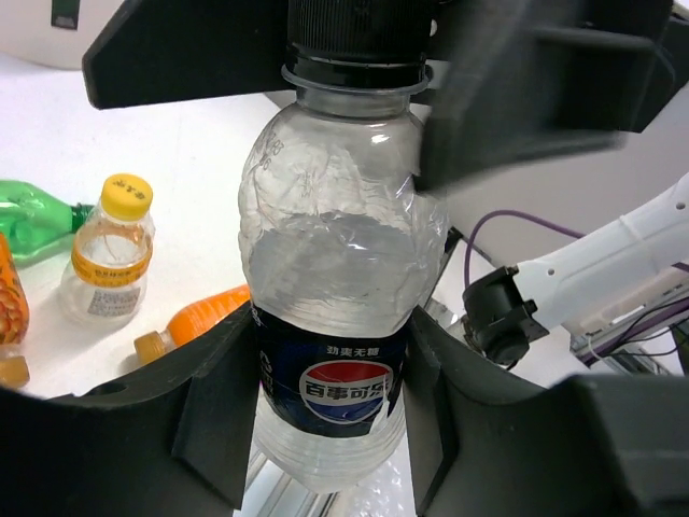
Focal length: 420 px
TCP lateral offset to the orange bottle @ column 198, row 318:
Left: 119 mm.
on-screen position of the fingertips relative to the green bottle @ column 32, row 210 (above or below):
Below.
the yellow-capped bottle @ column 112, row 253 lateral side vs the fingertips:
Left.
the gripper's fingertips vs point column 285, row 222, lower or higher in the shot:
Lower.
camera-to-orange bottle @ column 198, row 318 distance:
353 mm.
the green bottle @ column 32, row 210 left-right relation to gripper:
Left.
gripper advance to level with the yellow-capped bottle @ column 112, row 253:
122 mm.
